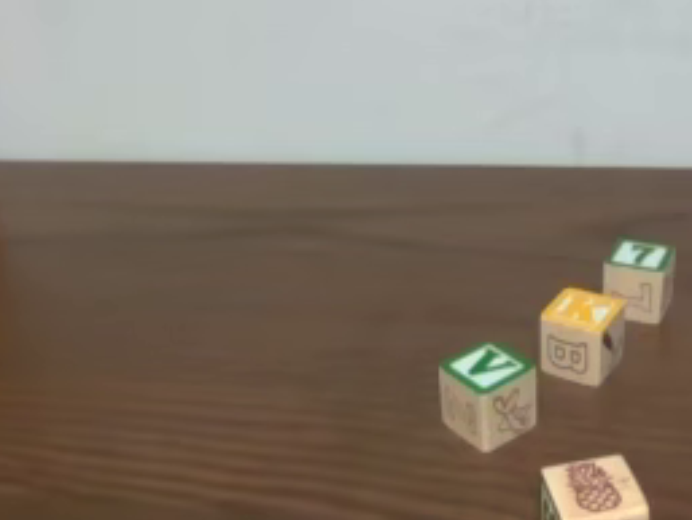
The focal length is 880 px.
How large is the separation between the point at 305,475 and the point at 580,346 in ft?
0.433

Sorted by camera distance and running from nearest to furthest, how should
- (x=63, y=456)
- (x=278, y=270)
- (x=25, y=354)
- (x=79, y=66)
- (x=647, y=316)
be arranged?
(x=63, y=456), (x=647, y=316), (x=25, y=354), (x=278, y=270), (x=79, y=66)

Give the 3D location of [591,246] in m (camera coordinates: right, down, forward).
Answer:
(0.143, -0.008, 0.500)

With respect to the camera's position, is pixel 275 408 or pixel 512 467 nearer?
pixel 512 467

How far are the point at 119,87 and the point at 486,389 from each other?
1.486 ft

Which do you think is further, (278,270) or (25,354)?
(278,270)

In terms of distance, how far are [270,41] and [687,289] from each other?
345 mm

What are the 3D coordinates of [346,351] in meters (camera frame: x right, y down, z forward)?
(0.001, 0.046, 0.438)

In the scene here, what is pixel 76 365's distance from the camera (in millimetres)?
459

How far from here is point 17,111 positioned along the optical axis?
0.732 meters

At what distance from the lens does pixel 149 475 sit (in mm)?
374

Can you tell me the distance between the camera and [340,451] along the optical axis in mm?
371

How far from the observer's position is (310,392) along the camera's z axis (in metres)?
0.412

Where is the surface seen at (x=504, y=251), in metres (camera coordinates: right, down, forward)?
(0.094, -0.004, 0.509)

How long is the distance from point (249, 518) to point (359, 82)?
14.59 inches

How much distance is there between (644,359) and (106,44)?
47.0 cm

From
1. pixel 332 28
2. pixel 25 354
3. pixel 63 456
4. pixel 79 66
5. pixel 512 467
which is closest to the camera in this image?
pixel 512 467

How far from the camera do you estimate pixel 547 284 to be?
469 mm

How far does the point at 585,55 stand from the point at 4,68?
444 millimetres

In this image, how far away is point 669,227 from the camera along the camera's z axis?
0.508 metres

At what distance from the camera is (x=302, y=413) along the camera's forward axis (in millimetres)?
398

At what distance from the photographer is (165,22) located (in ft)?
2.155

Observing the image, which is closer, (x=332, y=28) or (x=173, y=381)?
(x=173, y=381)
